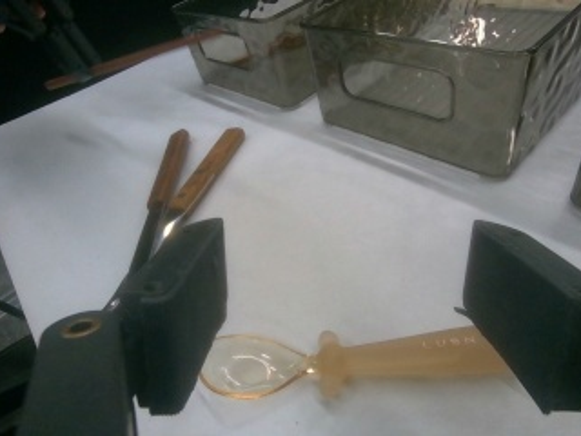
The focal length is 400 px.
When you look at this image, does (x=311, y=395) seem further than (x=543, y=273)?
Yes

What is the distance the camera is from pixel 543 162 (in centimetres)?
22.8

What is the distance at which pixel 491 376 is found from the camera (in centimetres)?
15.2

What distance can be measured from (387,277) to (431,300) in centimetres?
2.4

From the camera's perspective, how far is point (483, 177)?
230 mm

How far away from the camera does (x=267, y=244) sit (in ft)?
0.766

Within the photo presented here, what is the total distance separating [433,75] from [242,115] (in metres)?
0.188

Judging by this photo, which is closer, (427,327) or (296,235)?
(427,327)

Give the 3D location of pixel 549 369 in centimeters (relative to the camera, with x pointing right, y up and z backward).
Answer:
(4.8, -2.8, -7.0)

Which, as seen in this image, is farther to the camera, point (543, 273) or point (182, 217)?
point (182, 217)

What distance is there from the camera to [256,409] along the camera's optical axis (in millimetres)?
166

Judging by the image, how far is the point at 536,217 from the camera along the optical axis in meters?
0.201

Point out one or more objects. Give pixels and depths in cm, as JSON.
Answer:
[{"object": "translucent amber spoon", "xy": [362, 356], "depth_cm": 15.9}]

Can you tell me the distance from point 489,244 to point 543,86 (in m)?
0.166

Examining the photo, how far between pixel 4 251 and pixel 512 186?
13.42 inches

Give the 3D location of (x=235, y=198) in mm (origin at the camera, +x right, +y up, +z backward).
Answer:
(-37, 13, -271)

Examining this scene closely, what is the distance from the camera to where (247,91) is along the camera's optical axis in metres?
0.371

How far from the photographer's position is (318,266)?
0.213 metres
